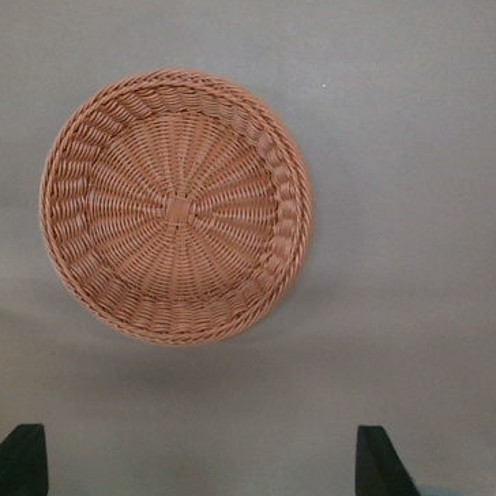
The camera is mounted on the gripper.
width of the reddish-brown wicker basket @ (173, 205) less than 18 inches? Reply YES or NO.
Answer: YES
Keeping the camera still, which direction would the reddish-brown wicker basket @ (173, 205) have to move to be centred left-to-right in the image? Answer left or right.
Answer: right
